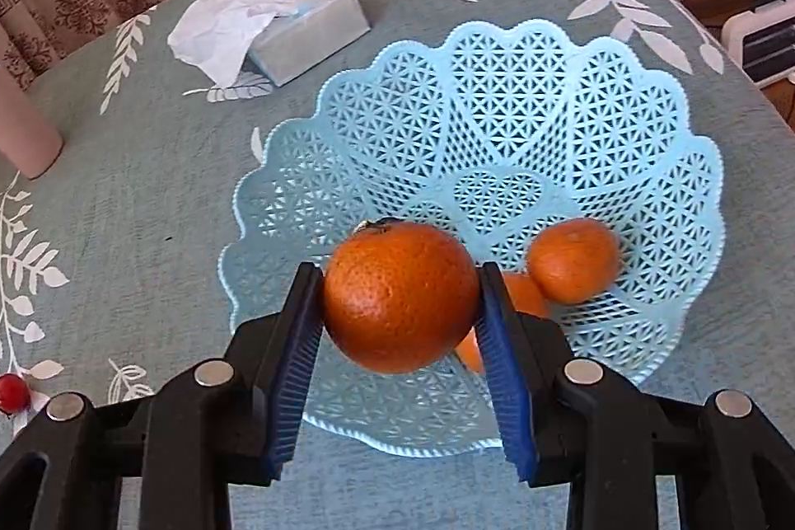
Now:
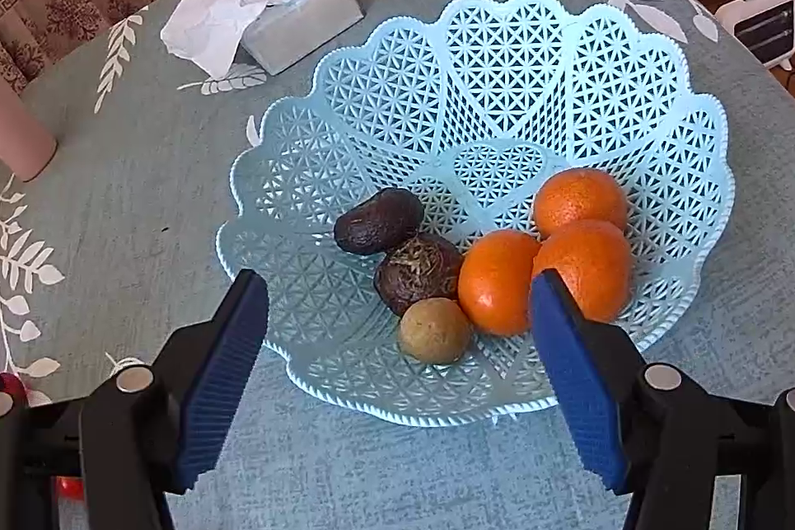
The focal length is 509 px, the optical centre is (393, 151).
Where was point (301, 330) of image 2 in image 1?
hidden
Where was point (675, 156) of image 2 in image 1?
[670, 195]
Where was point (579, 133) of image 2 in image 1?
[578, 164]
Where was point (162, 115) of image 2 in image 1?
[168, 121]
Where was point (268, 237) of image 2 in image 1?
[269, 259]
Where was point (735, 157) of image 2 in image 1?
[731, 198]
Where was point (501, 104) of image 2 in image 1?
[502, 131]
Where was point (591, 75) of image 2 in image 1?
[593, 107]
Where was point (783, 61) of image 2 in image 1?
[791, 74]
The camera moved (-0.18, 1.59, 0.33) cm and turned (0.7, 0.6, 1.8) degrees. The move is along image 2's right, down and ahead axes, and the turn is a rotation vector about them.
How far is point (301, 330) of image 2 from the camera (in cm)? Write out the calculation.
In image 1: hidden, so can't triangulate
Depth ~ 18.9 cm
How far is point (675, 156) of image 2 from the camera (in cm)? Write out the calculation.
In image 1: (670, 195)
Lens distortion: too large to triangulate
Depth ~ 18.8 cm
